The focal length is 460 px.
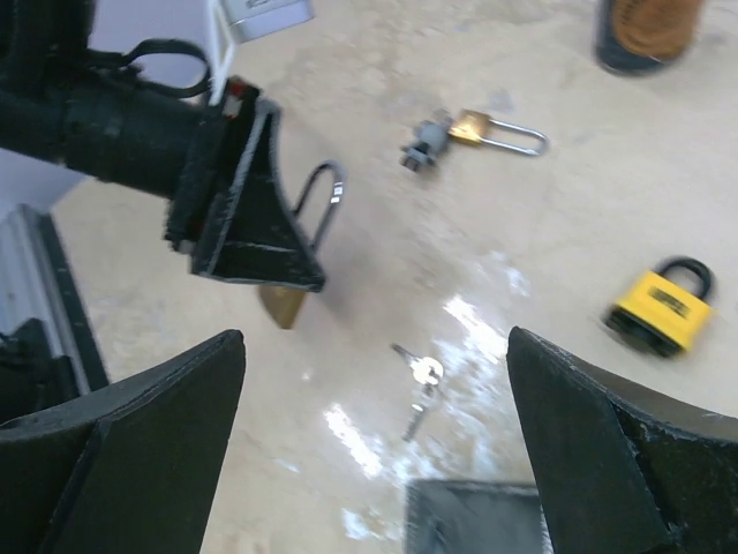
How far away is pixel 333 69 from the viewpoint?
19.68 inches

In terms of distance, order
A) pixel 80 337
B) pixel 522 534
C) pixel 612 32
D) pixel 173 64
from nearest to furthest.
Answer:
pixel 522 534 < pixel 612 32 < pixel 80 337 < pixel 173 64

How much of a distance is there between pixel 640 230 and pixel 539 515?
0.692 ft

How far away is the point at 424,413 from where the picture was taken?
0.329 meters

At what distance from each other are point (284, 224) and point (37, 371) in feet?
1.234

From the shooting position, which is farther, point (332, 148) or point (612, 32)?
point (332, 148)

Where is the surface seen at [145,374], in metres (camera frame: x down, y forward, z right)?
(0.021, 0.103, -0.053)

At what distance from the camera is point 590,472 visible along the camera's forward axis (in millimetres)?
90

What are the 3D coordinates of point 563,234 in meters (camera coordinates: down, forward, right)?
(-0.037, 0.344, 0.141)

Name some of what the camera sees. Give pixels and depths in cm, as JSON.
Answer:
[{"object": "yellow padlock", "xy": [657, 306], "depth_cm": 27.7}, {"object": "key", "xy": [426, 371], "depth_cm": 34.0}]

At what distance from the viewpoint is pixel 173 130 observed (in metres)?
0.227

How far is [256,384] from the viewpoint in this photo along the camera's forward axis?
1.265ft

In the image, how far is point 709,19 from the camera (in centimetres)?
36.8

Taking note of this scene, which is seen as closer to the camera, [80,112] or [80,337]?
[80,112]

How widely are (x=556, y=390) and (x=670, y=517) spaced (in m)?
0.041

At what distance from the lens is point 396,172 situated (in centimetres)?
41.8

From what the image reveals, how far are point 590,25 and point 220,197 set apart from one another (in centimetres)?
37.5

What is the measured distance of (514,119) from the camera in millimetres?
396
